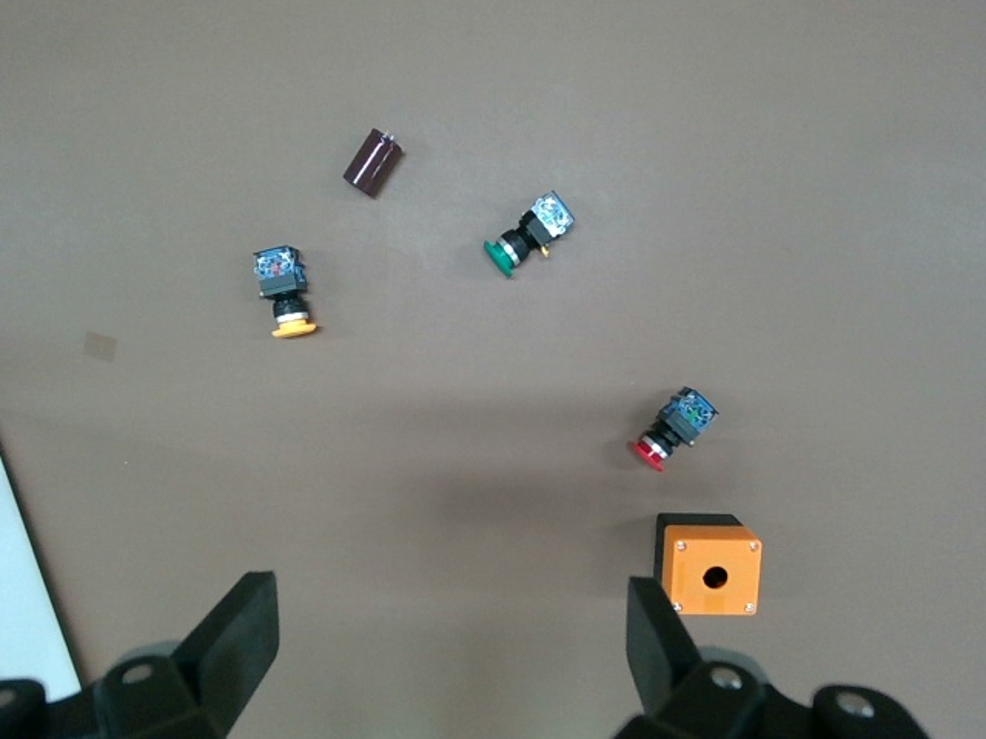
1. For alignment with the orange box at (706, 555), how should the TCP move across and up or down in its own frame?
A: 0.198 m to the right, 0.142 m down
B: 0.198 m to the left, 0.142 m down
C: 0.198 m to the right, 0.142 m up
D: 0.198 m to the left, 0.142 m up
A
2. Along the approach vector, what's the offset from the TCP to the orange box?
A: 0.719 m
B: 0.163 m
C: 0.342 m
C
